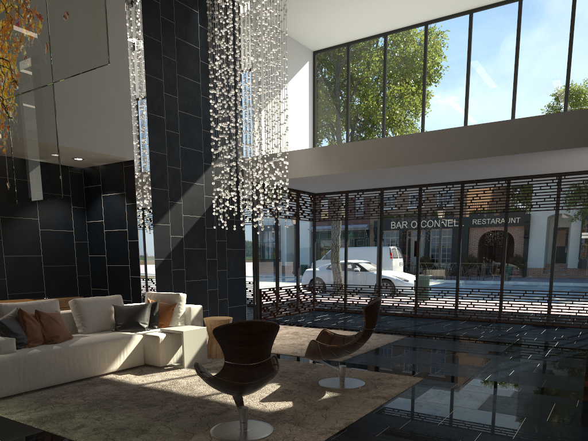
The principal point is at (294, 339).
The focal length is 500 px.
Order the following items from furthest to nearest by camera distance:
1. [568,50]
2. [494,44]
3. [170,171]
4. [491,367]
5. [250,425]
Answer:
[494,44], [568,50], [170,171], [491,367], [250,425]

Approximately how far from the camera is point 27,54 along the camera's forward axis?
2.60 meters

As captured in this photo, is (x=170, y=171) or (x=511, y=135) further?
(x=170, y=171)

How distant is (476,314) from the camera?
33.3 ft

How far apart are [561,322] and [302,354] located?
5525mm

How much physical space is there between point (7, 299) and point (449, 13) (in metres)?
9.48

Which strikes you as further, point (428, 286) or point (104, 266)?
point (428, 286)

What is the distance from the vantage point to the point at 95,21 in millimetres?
2284

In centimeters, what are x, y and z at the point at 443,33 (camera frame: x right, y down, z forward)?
(293, -602, 975)

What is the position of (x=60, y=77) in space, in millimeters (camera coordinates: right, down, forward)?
(-1168, -1310, 2478)

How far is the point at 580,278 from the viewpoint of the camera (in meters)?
9.06

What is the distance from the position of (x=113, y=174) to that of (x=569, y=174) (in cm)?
789

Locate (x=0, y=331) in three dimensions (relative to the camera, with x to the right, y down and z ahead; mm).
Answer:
(-2917, -84, 4918)

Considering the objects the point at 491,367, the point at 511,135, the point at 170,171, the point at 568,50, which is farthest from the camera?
the point at 568,50

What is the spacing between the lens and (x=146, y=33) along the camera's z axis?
750cm

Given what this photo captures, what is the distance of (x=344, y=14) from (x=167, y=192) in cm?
512

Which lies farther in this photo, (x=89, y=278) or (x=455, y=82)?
(x=455, y=82)

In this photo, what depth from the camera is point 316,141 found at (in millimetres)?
11597

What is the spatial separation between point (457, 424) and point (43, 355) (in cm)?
401

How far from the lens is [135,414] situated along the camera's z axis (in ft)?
14.0

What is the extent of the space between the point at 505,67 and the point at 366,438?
8712 mm

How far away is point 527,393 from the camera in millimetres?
4898

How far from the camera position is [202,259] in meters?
8.93
